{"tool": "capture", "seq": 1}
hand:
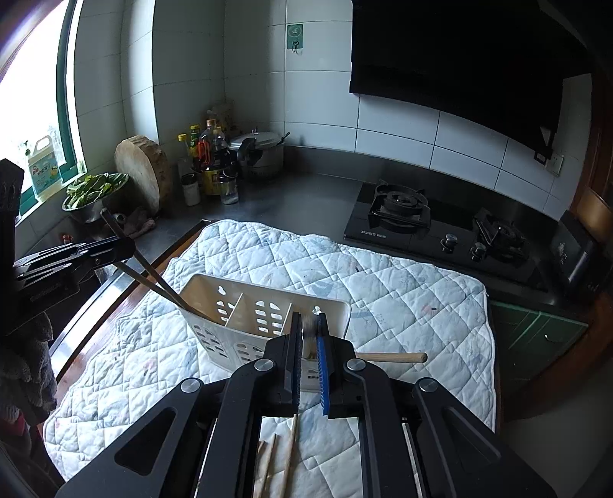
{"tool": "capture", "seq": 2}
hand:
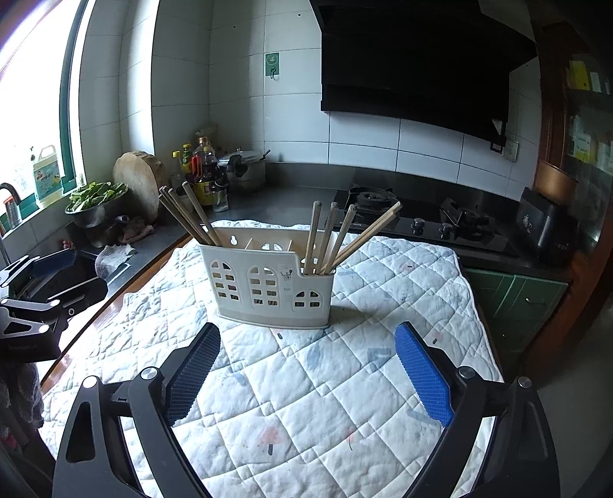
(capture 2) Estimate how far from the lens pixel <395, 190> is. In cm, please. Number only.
104.2
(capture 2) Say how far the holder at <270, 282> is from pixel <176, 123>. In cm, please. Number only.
99.3
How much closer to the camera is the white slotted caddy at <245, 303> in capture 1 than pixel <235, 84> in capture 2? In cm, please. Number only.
63.8
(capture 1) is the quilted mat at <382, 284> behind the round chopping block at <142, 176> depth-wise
Nope
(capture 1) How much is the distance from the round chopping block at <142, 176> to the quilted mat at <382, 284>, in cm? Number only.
78.0
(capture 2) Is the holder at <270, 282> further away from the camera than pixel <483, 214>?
Nope
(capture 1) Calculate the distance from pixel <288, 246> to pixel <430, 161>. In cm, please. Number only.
72.6
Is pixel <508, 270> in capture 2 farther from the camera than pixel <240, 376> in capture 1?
Yep
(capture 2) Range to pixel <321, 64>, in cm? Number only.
75.4
